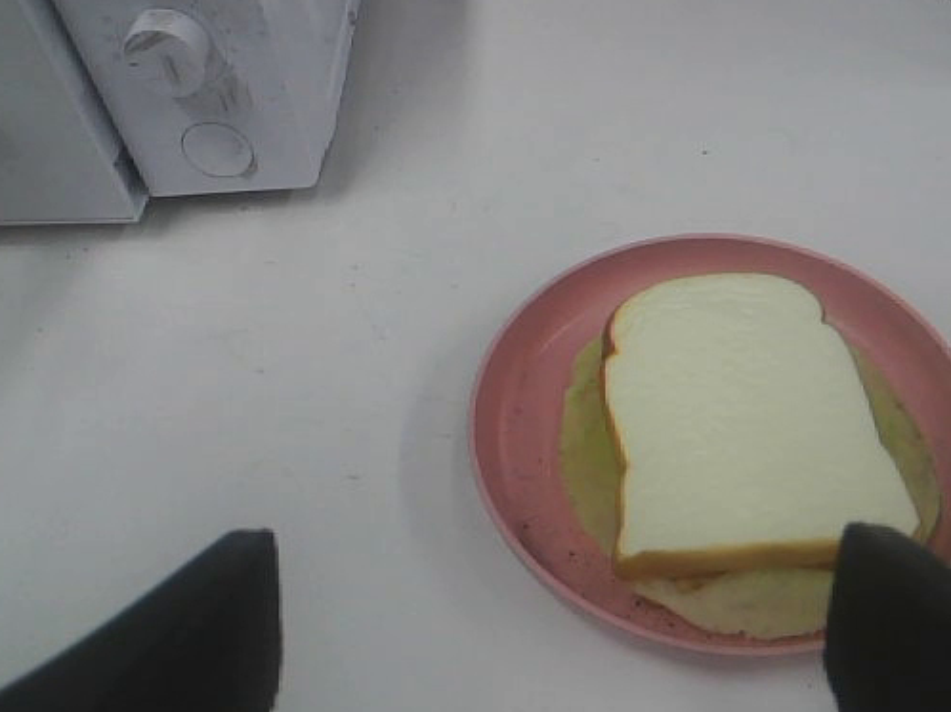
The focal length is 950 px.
Q1. Give the along-axis distance from the fingertip plane to the sandwich at 745,428. In inches, please.
A1. about 9.1 inches

Q2. how far is the sandwich at 745,428 off the gripper centerline, left or right, in inches?
A2. 3.1 inches right

